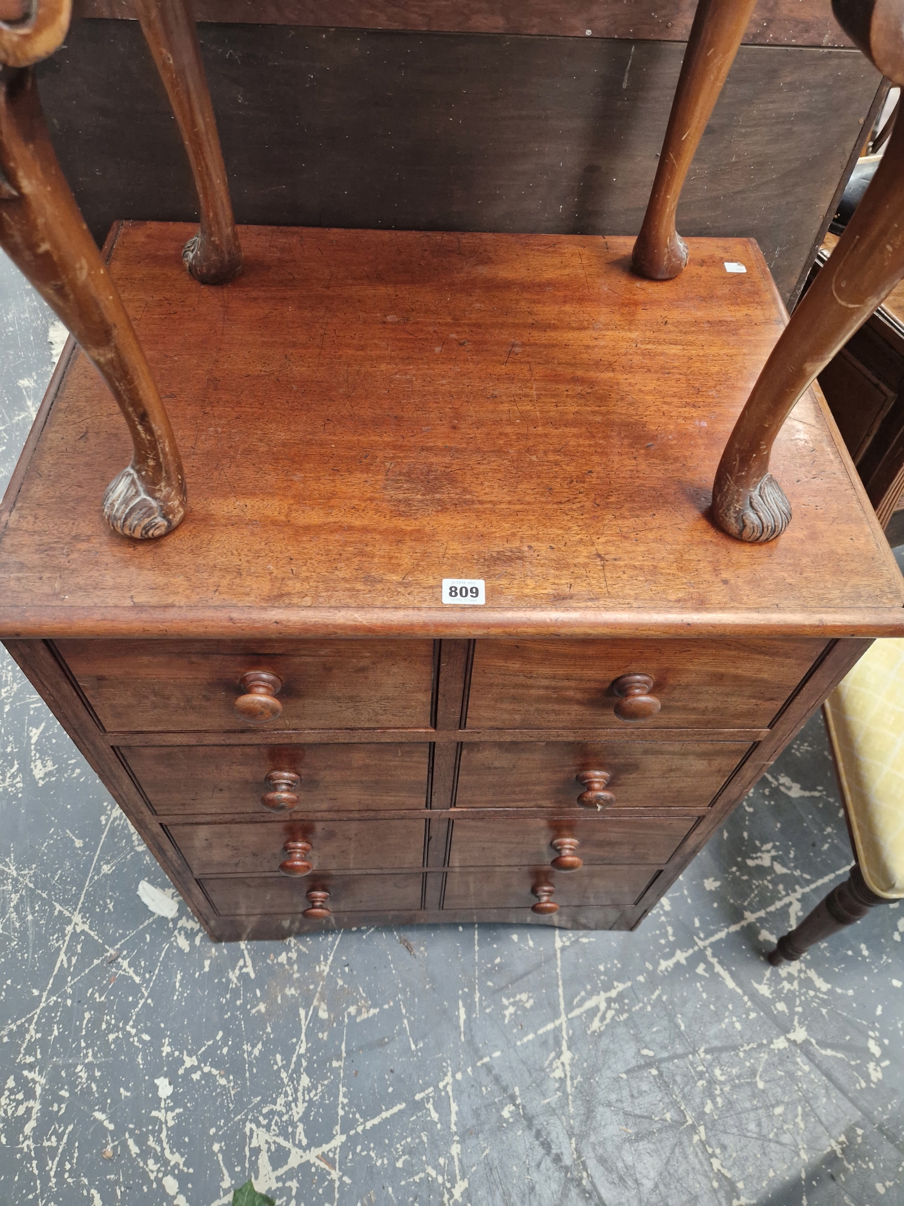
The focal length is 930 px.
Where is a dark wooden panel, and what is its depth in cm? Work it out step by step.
Position in the image: (461, 133)
Opposite edges: (51, 121), (852, 145)
Span in the image = sqrt((852 - 51)**2 + (145 - 121)**2) = 801 px
True span ~ 84.2 cm
Depth = focal length * true span / span in the image = 930 * 84.2 / 801 = 97.8 cm
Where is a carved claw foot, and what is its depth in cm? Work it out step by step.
Position in the image: (141, 508)
Opposite edges: (104, 496), (181, 521)
Span in the image = sqrt((181 - 104)**2 + (521 - 496)**2) = 81 px
True span ~ 6.6 cm
Depth = focal length * true span / span in the image = 930 * 6.6 / 81 = 75.8 cm
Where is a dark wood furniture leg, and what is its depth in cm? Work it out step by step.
Position in the image: (828, 918)
Opposite edges: (770, 962), (868, 888)
Span in the image = sqrt((868 - 770)**2 + (962 - 888)**2) = 123 px
True span ~ 16.1 cm
Depth = focal length * true span / span in the image = 930 * 16.1 / 123 = 121.7 cm
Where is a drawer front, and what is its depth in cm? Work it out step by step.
Position in the image: (223, 666)
Opposite edges: (75, 677), (429, 684)
Span in the image = sqrt((429 - 75)**2 + (684 - 677)**2) = 354 px
True span ~ 31.2 cm
Depth = focal length * true span / span in the image = 930 * 31.2 / 354 = 82.0 cm
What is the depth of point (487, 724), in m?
0.884
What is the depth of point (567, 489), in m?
0.813
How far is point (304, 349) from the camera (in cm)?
89.2
